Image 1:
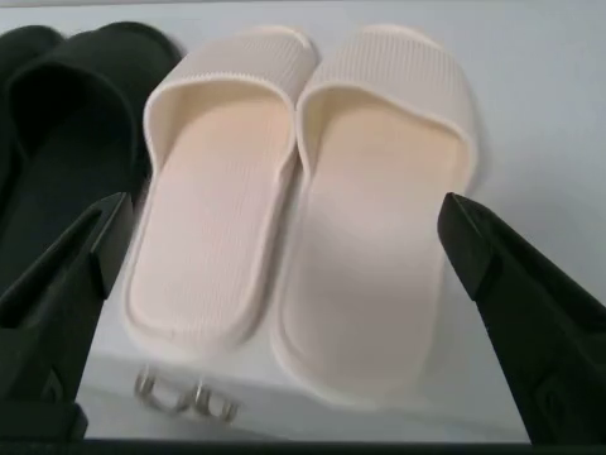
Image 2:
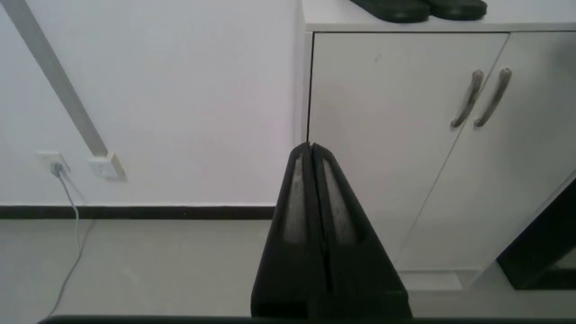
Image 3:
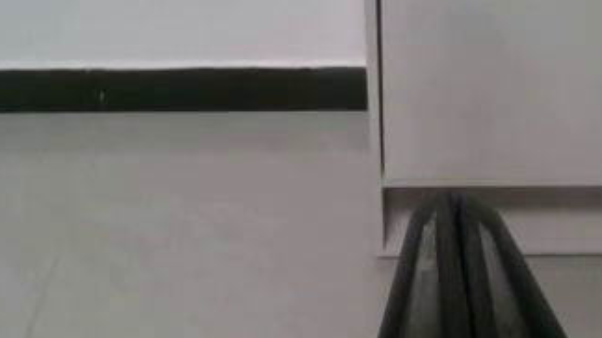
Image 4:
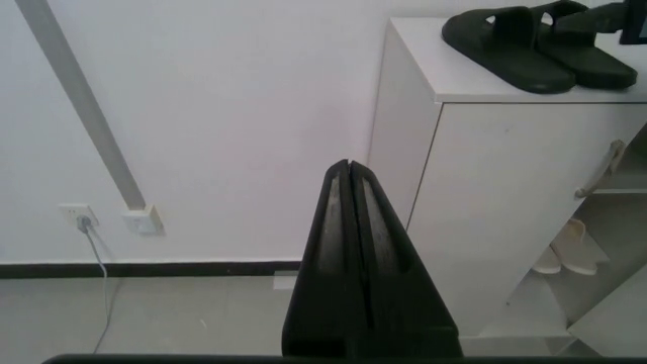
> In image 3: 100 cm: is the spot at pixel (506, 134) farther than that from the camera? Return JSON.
{"estimate": false}
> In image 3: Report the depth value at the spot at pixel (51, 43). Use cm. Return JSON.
{"estimate_cm": 91.6}
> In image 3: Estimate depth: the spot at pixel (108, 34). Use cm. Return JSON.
{"estimate_cm": 89.8}
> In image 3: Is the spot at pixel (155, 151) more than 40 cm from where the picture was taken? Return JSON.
{"estimate": true}
